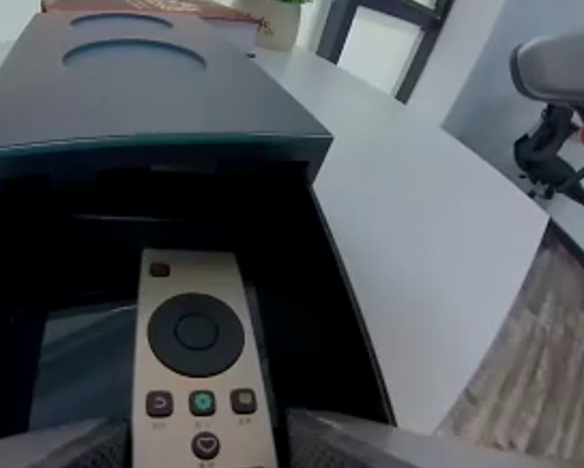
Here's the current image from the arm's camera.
The 3D distance between point (181, 91) and the slim beige remote control seen at (200, 404) comes to 12.9cm.
The dark teal box seen at (142, 112) and point (157, 436) are 11.4cm apart.
The camera depth at point (205, 286) is 11.1cm.
From the viewpoint of this photo, the dark teal box seen at (142, 112) is 11.2cm away.
From the lens, point (441, 312) is about 19.4cm away.
The camera depth at point (424, 153) is 36.7cm.
When the slim beige remote control seen at (200, 404) and point (181, 91) are compared by camera distance, the farther is point (181, 91).
In camera coordinates, point (336, 26) has a depth of 115.9cm.
